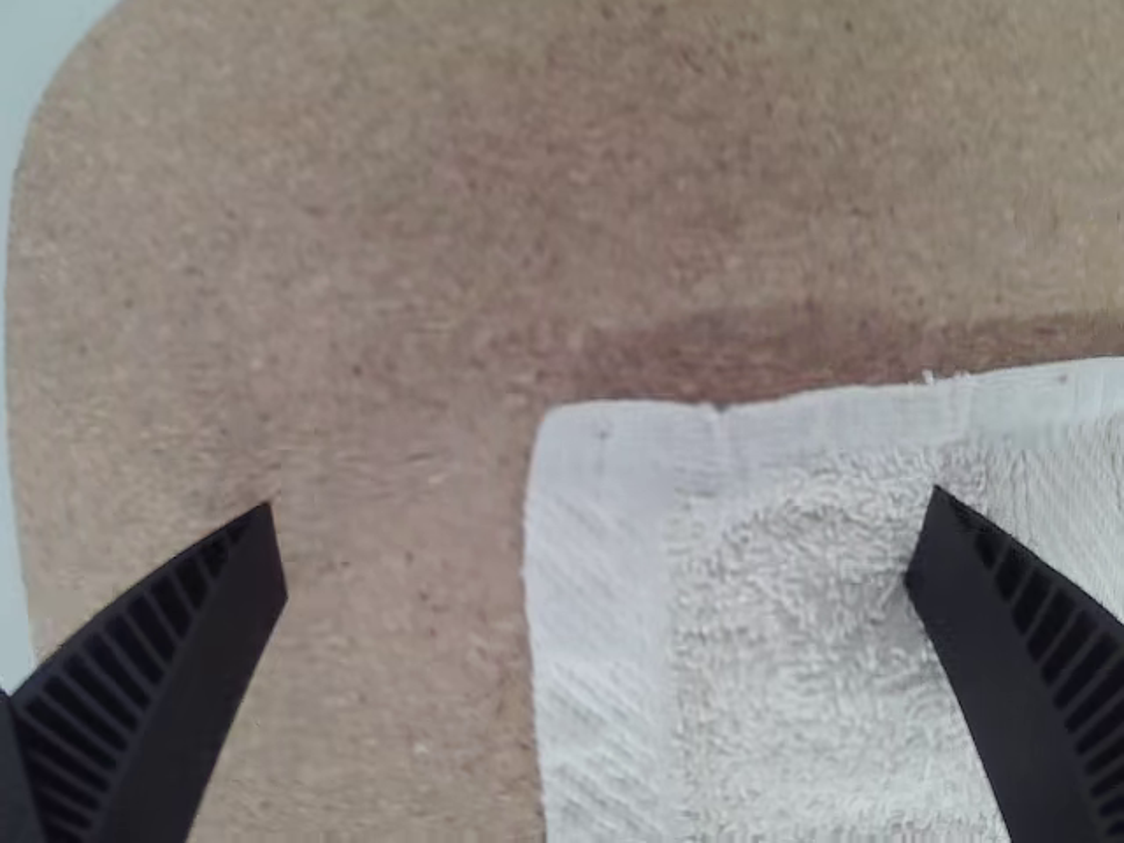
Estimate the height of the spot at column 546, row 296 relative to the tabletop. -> It's 0.0 centimetres up.
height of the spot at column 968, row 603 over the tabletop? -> It's 1.7 centimetres up.
